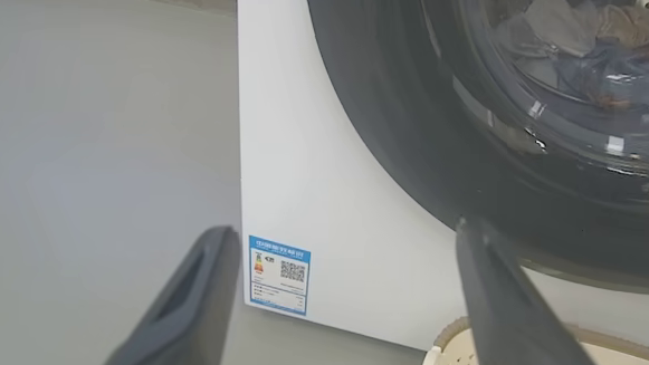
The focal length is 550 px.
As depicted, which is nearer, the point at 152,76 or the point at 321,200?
the point at 321,200

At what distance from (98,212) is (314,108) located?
44.6 centimetres

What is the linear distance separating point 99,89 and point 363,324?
65.7cm

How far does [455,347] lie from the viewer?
0.490 metres

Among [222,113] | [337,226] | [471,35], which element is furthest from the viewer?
[222,113]

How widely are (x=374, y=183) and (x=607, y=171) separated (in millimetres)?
185

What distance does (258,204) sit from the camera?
20.92 inches

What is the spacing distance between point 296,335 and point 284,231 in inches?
6.07

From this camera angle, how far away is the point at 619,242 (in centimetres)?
38.4

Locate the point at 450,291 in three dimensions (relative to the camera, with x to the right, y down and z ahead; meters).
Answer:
(0.122, 0.106, 0.532)

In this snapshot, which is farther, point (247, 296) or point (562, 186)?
point (247, 296)

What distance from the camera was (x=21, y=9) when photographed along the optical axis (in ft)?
3.886

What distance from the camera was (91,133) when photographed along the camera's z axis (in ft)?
2.906

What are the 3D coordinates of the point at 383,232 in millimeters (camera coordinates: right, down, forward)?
(55, 46, 509)

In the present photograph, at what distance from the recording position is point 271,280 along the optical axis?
0.598 m

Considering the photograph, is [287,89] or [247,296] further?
[247,296]

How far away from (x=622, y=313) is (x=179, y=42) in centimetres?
92.0

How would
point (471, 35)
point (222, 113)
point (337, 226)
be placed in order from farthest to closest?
1. point (222, 113)
2. point (337, 226)
3. point (471, 35)

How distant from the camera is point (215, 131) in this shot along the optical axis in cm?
90.7

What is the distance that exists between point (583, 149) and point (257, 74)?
0.851 ft

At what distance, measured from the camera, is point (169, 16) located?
117.1 centimetres

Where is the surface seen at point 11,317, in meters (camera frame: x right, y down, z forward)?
(-0.343, 0.148, 0.633)

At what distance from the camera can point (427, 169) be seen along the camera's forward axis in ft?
1.323
